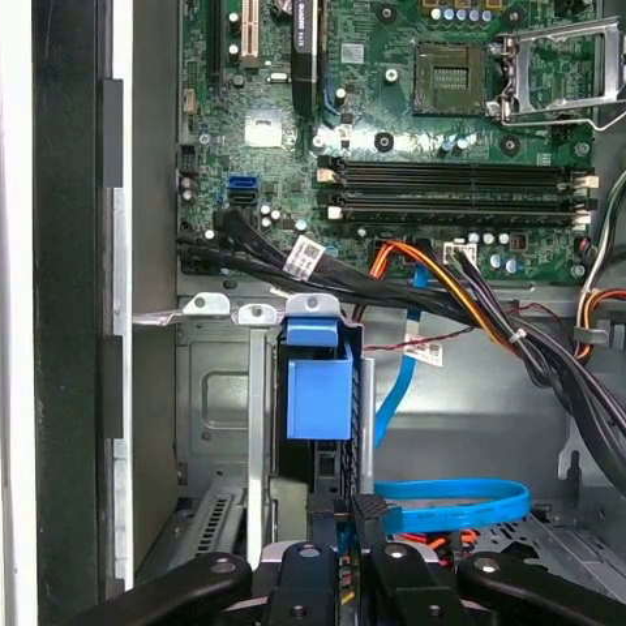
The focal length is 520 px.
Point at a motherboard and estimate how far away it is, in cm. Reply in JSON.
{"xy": [341, 120], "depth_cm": 30.4}
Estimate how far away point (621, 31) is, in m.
0.281
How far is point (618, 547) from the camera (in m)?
0.278
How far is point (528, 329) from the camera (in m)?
0.261
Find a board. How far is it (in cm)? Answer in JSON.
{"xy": [241, 124], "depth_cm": 30.3}
